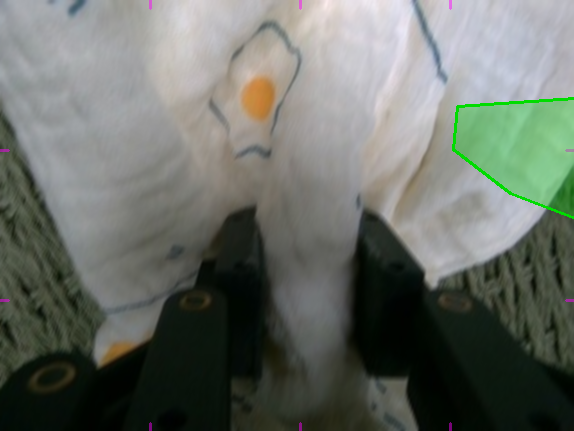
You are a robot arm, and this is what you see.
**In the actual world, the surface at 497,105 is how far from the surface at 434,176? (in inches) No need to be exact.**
Around 1 inch

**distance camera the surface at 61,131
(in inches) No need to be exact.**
Around 3 inches

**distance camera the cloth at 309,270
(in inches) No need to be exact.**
Around 3 inches

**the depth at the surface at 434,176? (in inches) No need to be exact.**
Around 4 inches

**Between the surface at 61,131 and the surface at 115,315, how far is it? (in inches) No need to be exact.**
Around 2 inches

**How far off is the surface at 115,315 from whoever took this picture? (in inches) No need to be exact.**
Around 4 inches

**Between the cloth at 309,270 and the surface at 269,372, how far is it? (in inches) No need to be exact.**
Around 1 inch

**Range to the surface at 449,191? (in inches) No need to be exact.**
Around 4 inches

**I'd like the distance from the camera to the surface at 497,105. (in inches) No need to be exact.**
Around 4 inches

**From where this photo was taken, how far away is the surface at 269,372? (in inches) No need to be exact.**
Around 4 inches

